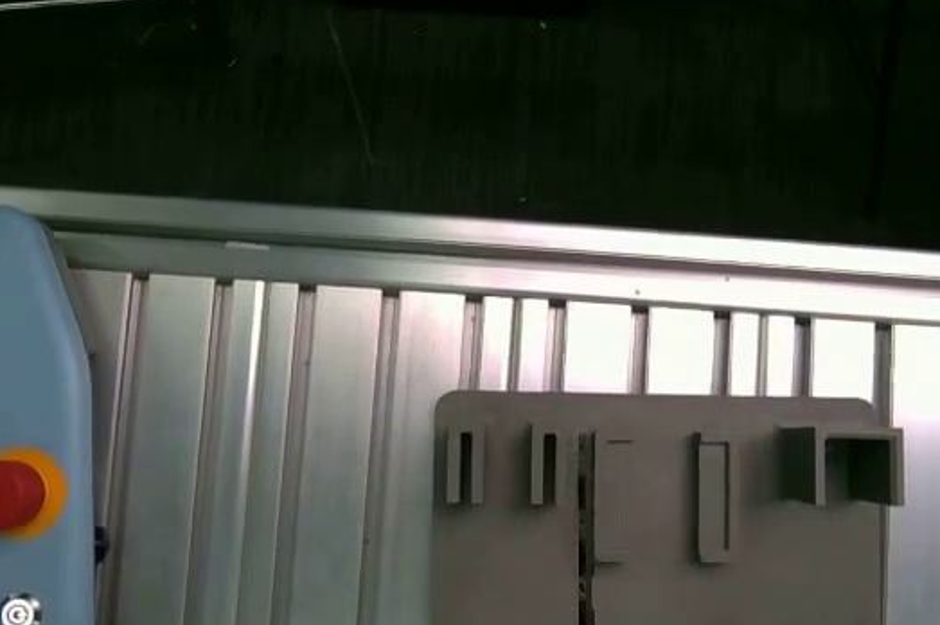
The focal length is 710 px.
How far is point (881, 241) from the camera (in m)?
1.14
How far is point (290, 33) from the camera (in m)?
1.13
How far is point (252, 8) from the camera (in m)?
1.13
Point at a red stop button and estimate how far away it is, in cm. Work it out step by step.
Location: (6, 489)
Endpoints: (7, 462), (7, 528)
Span in the image = 528 - 462 = 66 px
Real span ~ 2.6 cm
Depth = focal length * real span / span in the image = 710 * 2.6 / 66 = 28.0 cm
